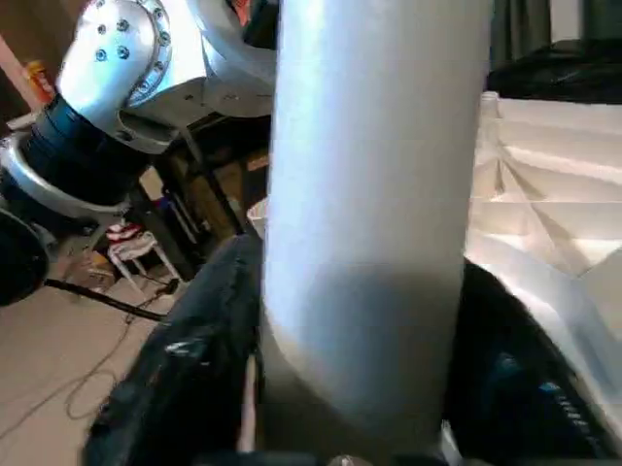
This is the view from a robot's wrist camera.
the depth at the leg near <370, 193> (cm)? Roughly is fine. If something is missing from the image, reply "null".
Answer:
7 centimetres
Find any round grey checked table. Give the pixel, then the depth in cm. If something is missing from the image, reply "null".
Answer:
null
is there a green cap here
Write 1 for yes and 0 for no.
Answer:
0
